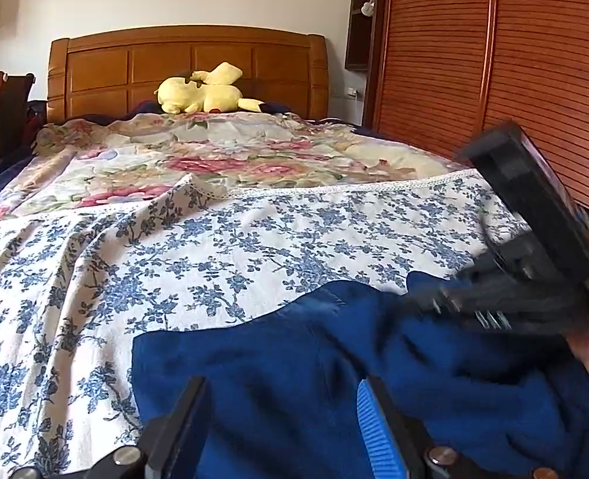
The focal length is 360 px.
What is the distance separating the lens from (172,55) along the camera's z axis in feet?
5.140

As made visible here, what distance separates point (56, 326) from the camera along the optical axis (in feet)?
0.943

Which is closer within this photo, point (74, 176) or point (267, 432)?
point (267, 432)

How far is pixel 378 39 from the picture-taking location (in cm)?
154.9

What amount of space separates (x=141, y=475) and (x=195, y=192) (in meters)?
0.594

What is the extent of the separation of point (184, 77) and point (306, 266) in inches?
60.42

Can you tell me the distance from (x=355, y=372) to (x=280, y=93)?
1802mm

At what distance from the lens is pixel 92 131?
4.118 ft

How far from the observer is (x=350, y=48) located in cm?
194.5

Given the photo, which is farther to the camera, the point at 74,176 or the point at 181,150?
the point at 181,150

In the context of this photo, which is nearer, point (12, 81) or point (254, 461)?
point (254, 461)

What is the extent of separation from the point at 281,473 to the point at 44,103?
6.198 feet

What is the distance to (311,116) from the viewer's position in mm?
1917

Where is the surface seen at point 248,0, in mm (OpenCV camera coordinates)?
(-235, -1313, 1655)

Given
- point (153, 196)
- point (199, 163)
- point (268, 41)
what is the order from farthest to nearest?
point (268, 41) > point (199, 163) > point (153, 196)

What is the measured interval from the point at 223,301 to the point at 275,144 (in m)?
1.002

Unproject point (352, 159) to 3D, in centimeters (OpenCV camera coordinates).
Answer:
(17.5, -24.9, 108.9)

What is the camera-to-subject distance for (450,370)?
215mm

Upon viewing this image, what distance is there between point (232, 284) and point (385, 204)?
1.335 ft

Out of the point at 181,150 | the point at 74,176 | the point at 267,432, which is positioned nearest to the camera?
the point at 267,432

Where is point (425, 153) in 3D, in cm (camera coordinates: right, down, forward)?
(38.0, -25.8, 99.4)

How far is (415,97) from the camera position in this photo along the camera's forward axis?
143.1 centimetres

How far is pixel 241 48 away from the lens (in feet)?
5.555
